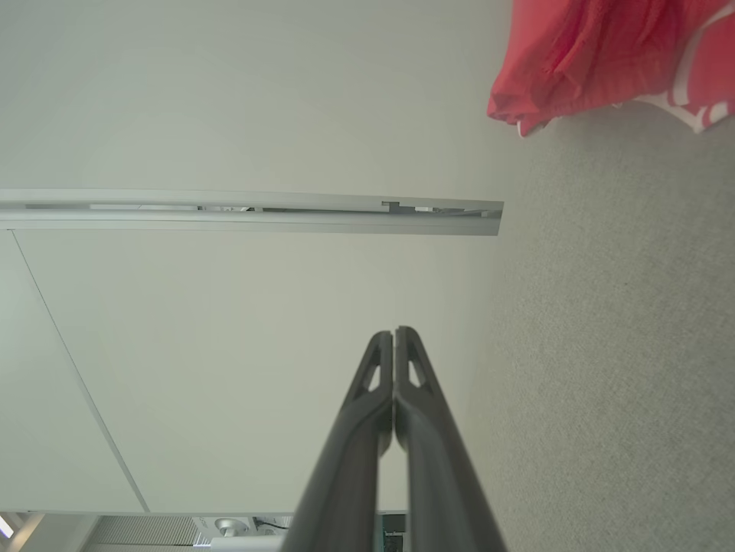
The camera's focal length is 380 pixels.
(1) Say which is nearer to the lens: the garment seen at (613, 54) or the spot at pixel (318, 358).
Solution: The garment seen at (613, 54) sits closer.
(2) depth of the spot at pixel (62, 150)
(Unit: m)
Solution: Depth: 0.754 m.
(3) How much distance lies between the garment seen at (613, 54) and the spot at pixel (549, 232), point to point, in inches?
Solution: 7.4 in or so.
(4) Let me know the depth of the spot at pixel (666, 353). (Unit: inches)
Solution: I'd estimate 6.9 in.
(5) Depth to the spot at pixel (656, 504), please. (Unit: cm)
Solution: Looks like 17.2 cm.
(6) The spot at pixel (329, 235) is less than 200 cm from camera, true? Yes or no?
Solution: yes
